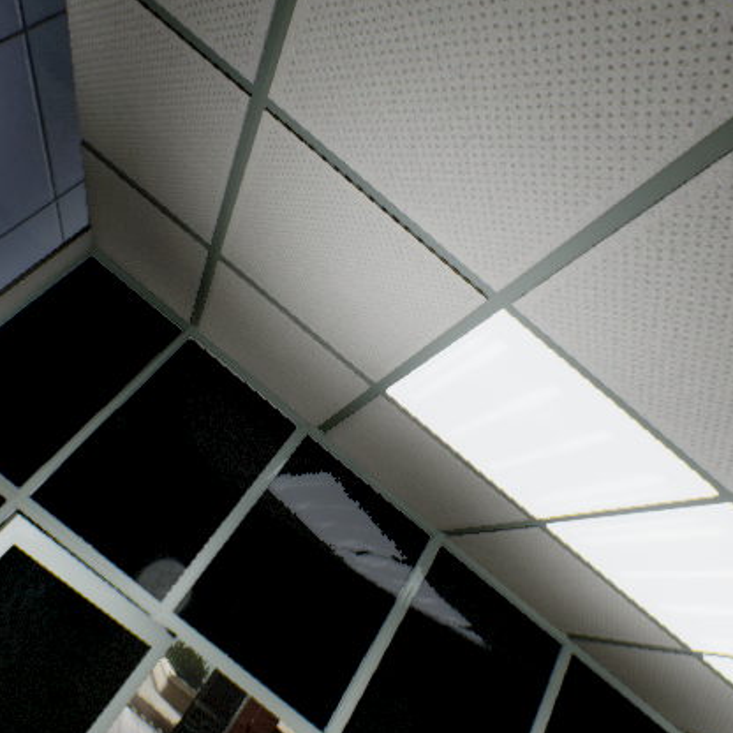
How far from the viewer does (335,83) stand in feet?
4.99

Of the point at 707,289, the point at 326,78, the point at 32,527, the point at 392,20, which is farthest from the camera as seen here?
the point at 32,527

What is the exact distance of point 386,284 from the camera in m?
2.06

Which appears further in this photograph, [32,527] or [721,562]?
[32,527]

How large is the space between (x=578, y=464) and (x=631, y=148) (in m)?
1.34

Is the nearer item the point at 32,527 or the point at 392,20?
the point at 392,20

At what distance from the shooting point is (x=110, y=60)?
77.7 inches

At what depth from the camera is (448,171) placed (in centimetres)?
154

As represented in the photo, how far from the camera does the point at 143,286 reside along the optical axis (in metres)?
3.36

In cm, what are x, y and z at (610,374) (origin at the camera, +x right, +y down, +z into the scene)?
(76, 2, 178)

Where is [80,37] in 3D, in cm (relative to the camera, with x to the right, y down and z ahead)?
(-105, -121, 197)

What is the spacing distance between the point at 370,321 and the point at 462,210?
0.78 metres

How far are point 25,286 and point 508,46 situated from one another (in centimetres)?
282

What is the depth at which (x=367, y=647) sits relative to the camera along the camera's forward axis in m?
3.24

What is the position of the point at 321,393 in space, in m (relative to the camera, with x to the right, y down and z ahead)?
(-0.25, 0.14, 3.08)

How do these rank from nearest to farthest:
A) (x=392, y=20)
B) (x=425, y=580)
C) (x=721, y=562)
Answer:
(x=392, y=20)
(x=721, y=562)
(x=425, y=580)

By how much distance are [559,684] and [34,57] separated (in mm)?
4175

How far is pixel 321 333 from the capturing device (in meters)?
2.60

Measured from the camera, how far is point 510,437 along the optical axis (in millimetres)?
2365

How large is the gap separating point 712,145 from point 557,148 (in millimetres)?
315

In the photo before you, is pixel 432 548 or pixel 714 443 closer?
pixel 714 443

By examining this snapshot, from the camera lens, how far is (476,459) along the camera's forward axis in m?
2.66

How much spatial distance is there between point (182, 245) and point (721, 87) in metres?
2.29
